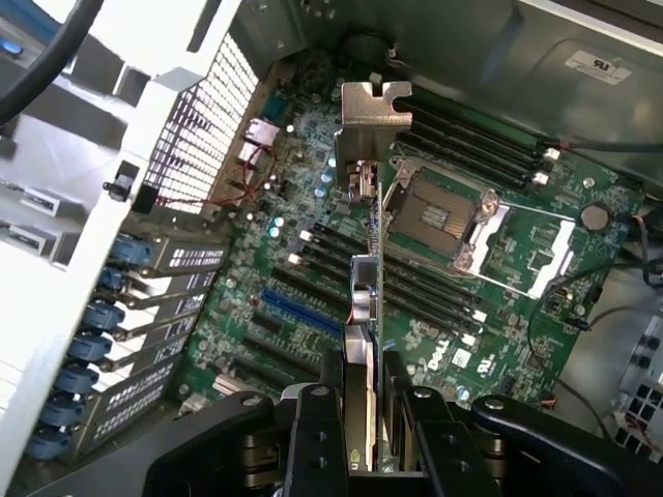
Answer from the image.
Give me the direct distance from the surface at (639, 195) to the surface at (393, 49). Tell me briefly. Approximately 0.219 m.
What is the distance between the camera and the surface at (448, 368)? Tell me briefly. About 0.325 m from the camera.
Work out how far the surface at (558, 325) is from the camera's viewpoint. Tell me briefly. Approximately 0.316 m.
What depth does the camera see the surface at (639, 195) at? Tell me briefly. That's 0.311 m.
Find the depth of the surface at (523, 198). Tell me briefly. Estimated at 0.320 m.
